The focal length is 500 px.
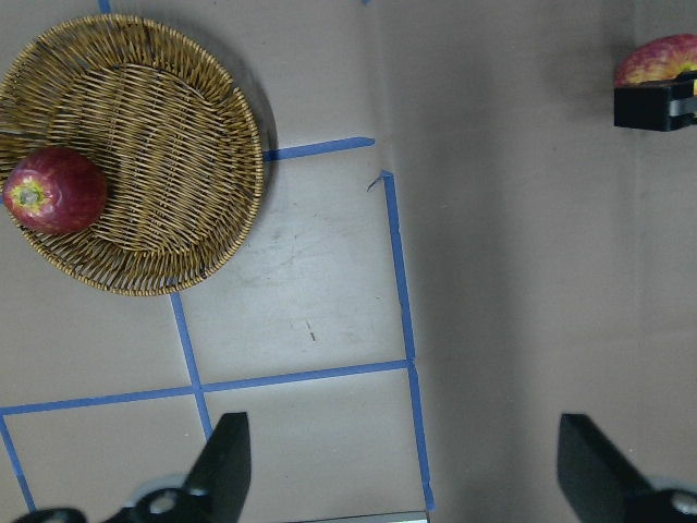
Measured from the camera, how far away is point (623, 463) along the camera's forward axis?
0.12m

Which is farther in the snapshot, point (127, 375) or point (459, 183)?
point (127, 375)

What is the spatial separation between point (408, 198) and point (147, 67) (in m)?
0.27

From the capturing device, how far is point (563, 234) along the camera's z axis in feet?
1.65

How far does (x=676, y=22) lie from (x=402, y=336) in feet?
1.29

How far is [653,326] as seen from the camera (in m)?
0.53

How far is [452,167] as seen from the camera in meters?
0.49

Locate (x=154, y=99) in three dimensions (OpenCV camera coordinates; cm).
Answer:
(-18.7, -15.1, 47.3)

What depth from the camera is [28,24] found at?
467mm

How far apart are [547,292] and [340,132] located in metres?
0.27

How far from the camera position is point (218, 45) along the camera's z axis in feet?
1.53

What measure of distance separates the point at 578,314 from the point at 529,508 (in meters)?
0.24

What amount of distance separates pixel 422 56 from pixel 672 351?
0.40 metres

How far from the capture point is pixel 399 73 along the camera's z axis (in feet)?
1.54

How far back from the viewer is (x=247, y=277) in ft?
1.71

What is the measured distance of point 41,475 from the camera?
58.3 cm

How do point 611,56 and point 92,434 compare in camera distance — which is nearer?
point 611,56

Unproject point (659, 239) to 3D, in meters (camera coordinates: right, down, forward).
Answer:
(0.306, -0.021, 0.503)

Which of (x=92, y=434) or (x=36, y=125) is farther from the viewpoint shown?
(x=92, y=434)

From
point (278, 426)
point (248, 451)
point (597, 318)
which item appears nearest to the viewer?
point (248, 451)

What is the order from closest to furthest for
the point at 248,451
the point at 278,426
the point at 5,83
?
the point at 248,451 → the point at 5,83 → the point at 278,426

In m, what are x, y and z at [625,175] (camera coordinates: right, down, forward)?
(0.265, -0.082, 0.489)

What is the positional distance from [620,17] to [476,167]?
0.598ft
